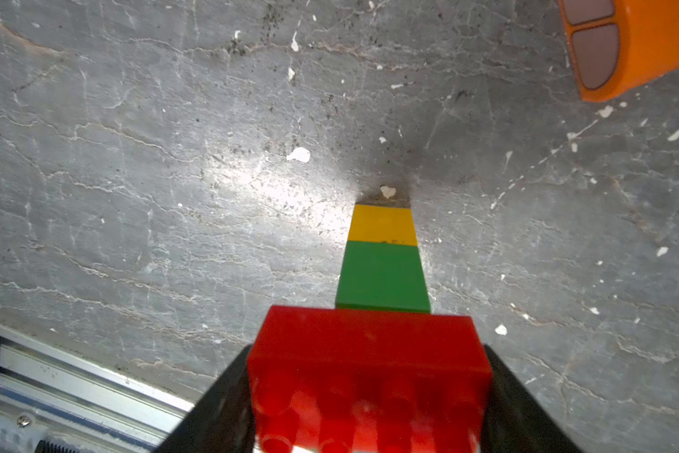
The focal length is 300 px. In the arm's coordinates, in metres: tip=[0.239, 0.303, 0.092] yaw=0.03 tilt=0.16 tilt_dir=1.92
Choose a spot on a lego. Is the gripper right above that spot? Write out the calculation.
Lego: at (378, 382)
Where the gripper would land: (372, 359)
Error right in the picture ≈ 0.002 m
Error up in the picture ≈ 0.009 m, ignoring height (the point only appears below the landing spot because of the viewpoint)
Picture right, in the arm's axes = (cos(yaw), sin(yaw)) = (cos(0.03), sin(0.03)) = (1.000, 0.030)
Picture up, in the arm's axes = (-sin(yaw), cos(yaw)) = (-0.030, 1.000)
Move = error right · picture right + error up · picture up = 0.002 · (1.000, 0.030) + 0.009 · (-0.030, 1.000) = (0.002, 0.009) m
Target = tip + move = (0.239, 0.303) + (0.002, 0.009) = (0.241, 0.312) m
Distance to move = √(0.002² + 0.009²) = 0.009 m
Lined up (within 0.02 m)? 0.009 < 0.02, so yes
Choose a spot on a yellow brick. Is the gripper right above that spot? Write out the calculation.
Yellow brick: at (381, 224)
Where the gripper would land: (372, 359)
Error right in the picture ≈ 0.000 m
Error up in the picture ≈ 0.016 m
Picture right, in the arm's axes = (cos(yaw), sin(yaw)) = (cos(0.03), sin(0.03)) = (1.000, 0.030)
Picture up, in the arm's axes = (-sin(yaw), cos(yaw)) = (-0.030, 1.000)
Move = error right · picture right + error up · picture up = 0.000 · (1.000, 0.030) + 0.016 · (-0.030, 1.000) = (0.000, 0.016) m
Target = tip + move = (0.239, 0.303) + (0.000, 0.016) = (0.239, 0.319) m
Distance to move = √(0.000² + 0.016²) = 0.016 m
Lined up (within 0.02 m)? 0.016 < 0.02, so yes
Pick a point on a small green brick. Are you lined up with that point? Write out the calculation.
Small green brick: at (381, 282)
Where the gripper would land: (372, 359)
Error right in the picture ≈ 0.001 m
Error up in the picture ≈ 0.013 m
Picture right, in the arm's axes = (cos(yaw), sin(yaw)) = (cos(0.03), sin(0.03)) = (1.000, 0.030)
Picture up, in the arm's axes = (-sin(yaw), cos(yaw)) = (-0.030, 1.000)
Move = error right · picture right + error up · picture up = 0.001 · (1.000, 0.030) + 0.013 · (-0.030, 1.000) = (0.001, 0.013) m
Target = tip + move = (0.239, 0.303) + (0.001, 0.013) = (0.240, 0.316) m
Distance to move = √(0.001² + 0.013²) = 0.013 m
Lined up (within 0.02 m)? 0.013 < 0.02, so yes
